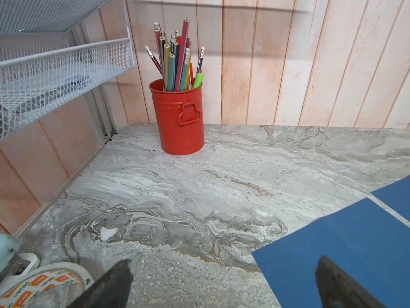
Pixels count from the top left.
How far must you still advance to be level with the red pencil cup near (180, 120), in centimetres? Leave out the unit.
24.7
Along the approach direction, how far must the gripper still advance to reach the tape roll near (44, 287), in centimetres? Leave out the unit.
4.8
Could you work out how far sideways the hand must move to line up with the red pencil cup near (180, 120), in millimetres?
74 left
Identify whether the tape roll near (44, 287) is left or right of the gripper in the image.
left
